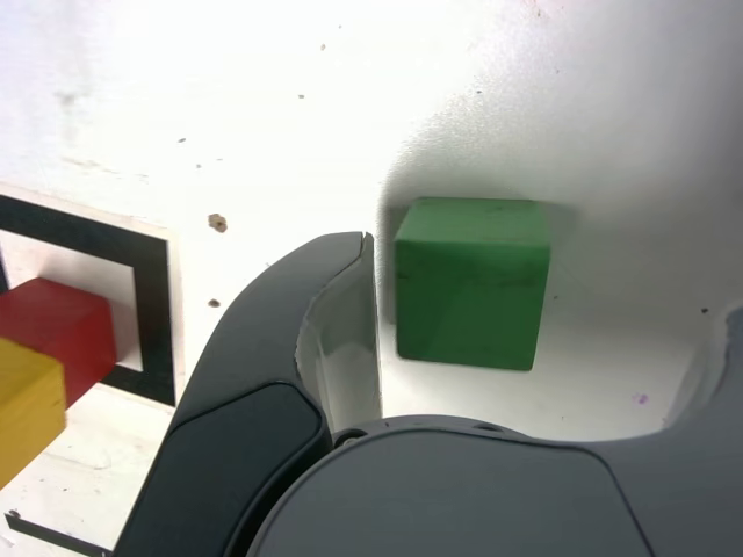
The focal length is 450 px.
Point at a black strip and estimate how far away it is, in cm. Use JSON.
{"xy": [42, 533], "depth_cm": 33.6}
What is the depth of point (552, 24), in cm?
12.3
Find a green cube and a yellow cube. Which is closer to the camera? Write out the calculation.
Green cube: pixel (470, 255), depth ~ 11.8 cm
Yellow cube: pixel (31, 377), depth ~ 16.6 cm
Depths: 11.8 < 16.6
Closer: green cube
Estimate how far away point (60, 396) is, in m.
0.183
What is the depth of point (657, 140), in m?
0.130
